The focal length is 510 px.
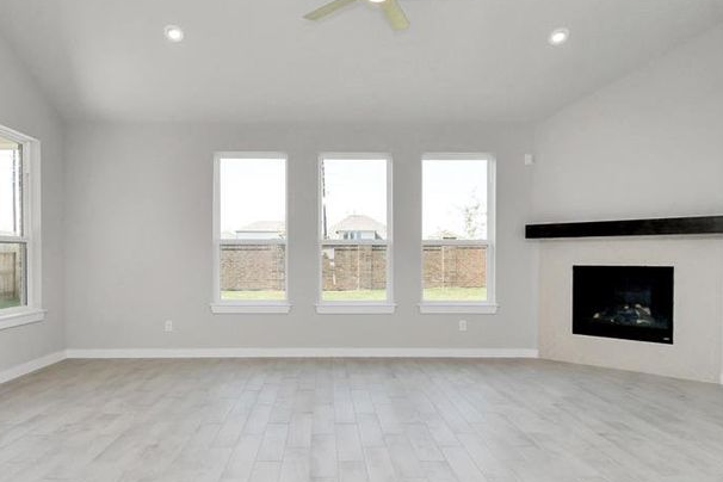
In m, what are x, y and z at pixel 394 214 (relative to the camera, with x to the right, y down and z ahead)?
(0.37, -0.31, 6.10)

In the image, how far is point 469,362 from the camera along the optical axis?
18.9 feet

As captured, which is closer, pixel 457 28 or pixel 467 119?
pixel 457 28

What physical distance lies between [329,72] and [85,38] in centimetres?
231

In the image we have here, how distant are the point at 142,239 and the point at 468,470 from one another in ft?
15.0

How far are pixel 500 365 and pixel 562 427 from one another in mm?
2005

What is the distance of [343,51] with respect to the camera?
16.6ft

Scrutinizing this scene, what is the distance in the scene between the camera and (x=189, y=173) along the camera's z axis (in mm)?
5953

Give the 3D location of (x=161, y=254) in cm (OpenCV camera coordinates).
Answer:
(-234, 17, 589)

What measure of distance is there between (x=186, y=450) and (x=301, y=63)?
3739 millimetres

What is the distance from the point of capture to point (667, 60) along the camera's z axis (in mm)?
5282

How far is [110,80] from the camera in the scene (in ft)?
17.1

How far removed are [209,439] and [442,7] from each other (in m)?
3.95

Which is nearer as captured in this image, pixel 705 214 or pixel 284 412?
pixel 284 412

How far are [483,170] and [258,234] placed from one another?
280cm

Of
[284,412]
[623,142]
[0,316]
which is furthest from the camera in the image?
[623,142]

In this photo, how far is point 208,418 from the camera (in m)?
3.68

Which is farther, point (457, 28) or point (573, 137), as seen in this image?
point (573, 137)

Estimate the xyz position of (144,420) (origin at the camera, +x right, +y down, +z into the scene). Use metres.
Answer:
(-1.58, 1.31, 3.61)

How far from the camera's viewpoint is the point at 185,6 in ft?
14.6

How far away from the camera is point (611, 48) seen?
513cm

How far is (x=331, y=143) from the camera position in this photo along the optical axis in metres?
6.09

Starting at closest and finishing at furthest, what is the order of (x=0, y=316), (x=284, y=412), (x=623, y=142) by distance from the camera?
(x=284, y=412)
(x=0, y=316)
(x=623, y=142)
